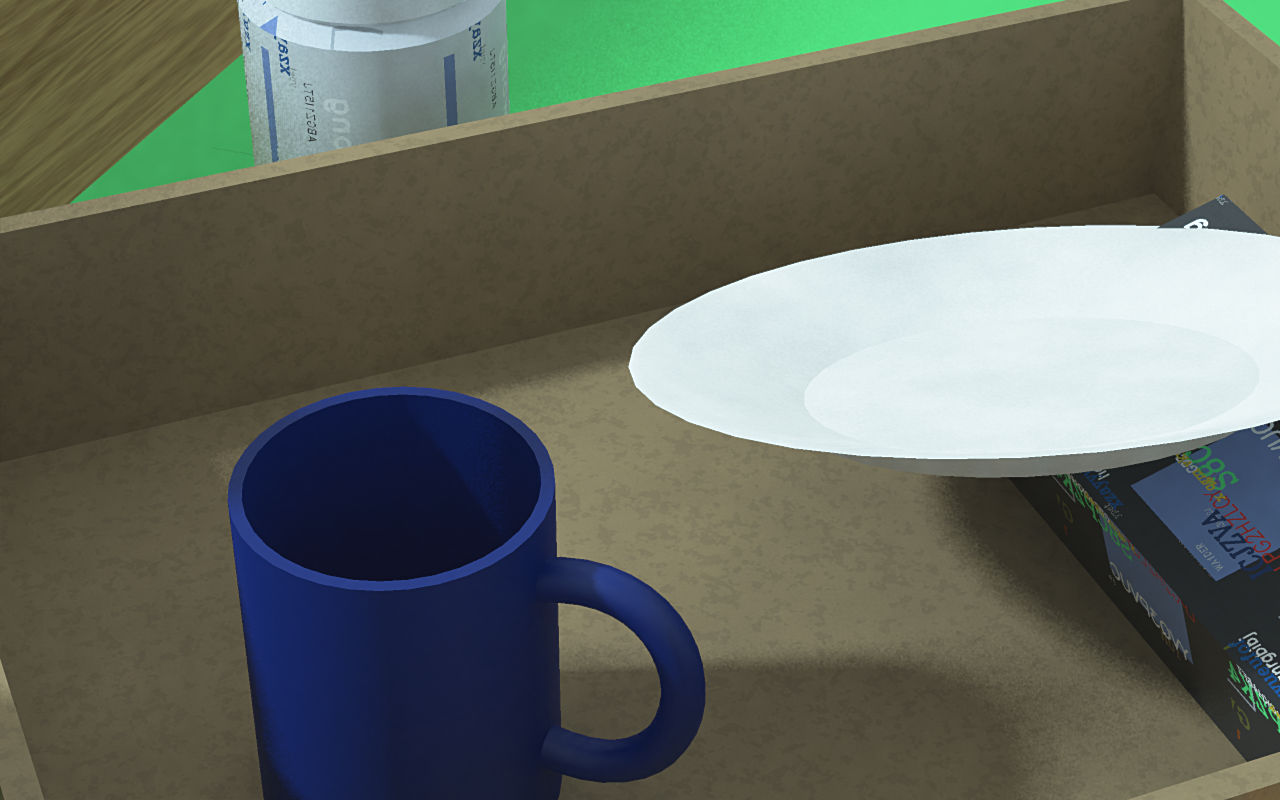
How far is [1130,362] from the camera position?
2.083 ft

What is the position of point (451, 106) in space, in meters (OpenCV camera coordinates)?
(-0.054, -0.085, 0.750)

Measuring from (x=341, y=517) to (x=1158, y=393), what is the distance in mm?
193

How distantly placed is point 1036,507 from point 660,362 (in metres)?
0.12

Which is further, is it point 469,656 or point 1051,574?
point 1051,574

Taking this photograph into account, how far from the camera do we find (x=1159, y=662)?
0.65 metres

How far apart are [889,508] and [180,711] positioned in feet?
0.64

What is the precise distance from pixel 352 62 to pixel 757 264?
0.14 metres

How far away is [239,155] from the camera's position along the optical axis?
2.769 feet

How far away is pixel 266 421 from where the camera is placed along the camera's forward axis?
0.72 metres

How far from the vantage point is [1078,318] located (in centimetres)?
67.6

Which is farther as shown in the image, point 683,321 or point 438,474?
point 683,321

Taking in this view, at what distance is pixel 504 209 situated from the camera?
2.385ft

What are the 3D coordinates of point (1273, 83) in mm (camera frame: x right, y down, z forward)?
(181, -91, 744)

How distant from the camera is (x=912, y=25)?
0.91 metres

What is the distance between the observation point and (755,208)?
2.498 ft

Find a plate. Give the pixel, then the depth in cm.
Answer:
(986, 350), 65.7 cm

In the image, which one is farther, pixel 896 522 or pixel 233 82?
pixel 233 82
